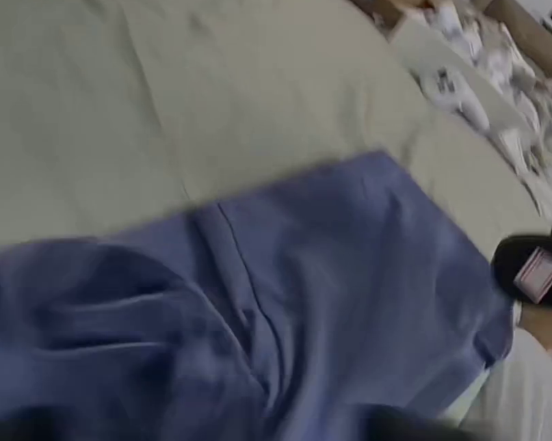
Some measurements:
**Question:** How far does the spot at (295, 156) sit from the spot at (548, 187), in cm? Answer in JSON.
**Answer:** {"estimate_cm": 47.6}

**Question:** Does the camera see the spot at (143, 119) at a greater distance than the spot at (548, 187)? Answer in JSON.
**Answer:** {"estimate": false}

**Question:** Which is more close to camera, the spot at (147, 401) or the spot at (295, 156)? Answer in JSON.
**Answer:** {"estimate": "spot at (147, 401)"}

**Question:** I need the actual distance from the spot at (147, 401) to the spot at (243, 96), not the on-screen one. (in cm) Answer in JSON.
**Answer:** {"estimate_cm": 22.8}

